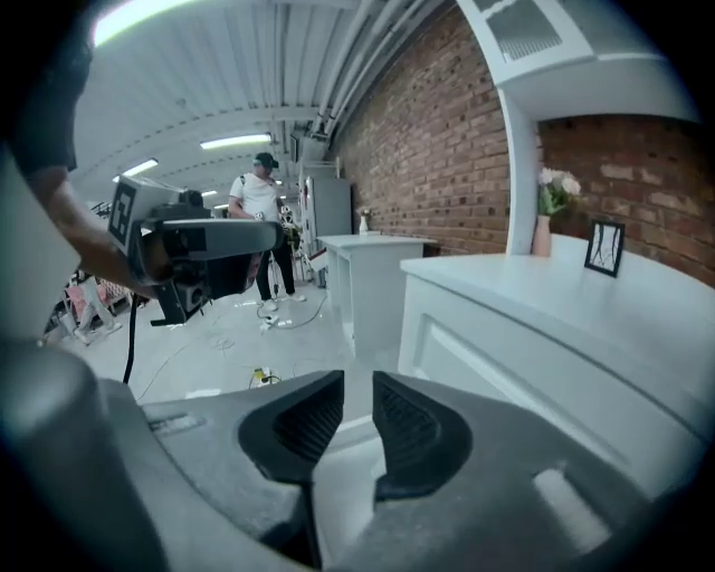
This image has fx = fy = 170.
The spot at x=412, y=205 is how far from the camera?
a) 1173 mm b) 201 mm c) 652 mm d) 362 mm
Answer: a
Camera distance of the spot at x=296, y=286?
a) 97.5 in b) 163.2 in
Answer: a
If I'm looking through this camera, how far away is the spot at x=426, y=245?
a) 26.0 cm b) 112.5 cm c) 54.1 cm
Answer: b
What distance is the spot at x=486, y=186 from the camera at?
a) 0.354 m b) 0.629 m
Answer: b
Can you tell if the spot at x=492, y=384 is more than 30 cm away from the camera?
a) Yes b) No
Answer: b
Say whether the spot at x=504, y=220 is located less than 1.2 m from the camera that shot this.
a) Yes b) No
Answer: a
